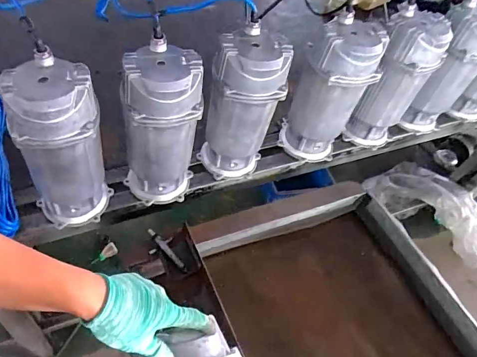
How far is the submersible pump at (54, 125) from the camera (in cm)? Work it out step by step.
Edge pixels: (35, 50), (79, 224)
Actual size ≈ 30.1 cm
Size in the image = √((79 − 35)² + (224 − 50)²) = 179 px
Focal length ≈ 380 px
Distance = focal length × actual size ÷ size in the image = 380 × 30.1 ÷ 179 = 63.9 cm
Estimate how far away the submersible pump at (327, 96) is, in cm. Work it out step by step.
Edge pixels: (352, 12), (304, 160)
Actual size ≈ 32.8 cm
Size in the image = √((352 − 304)² + (160 − 12)²) = 156 px
Distance = focal length × actual size ÷ size in the image = 380 × 32.8 ÷ 156 = 79.9 cm
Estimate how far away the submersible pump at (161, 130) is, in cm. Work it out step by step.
Edge pixels: (163, 35), (163, 204)
Actual size ≈ 30.7 cm
Size in the image = 204 − 35 = 169 px
Distance = focal length × actual size ÷ size in the image = 380 × 30.7 ÷ 169 = 69.0 cm
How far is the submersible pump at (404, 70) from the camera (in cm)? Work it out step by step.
Edge pixels: (427, 11), (371, 146)
Actual size ≈ 32.6 cm
Size in the image = √((427 − 371)² + (146 − 11)²) = 146 px
Distance = focal length × actual size ÷ size in the image = 380 × 32.6 ÷ 146 = 84.8 cm
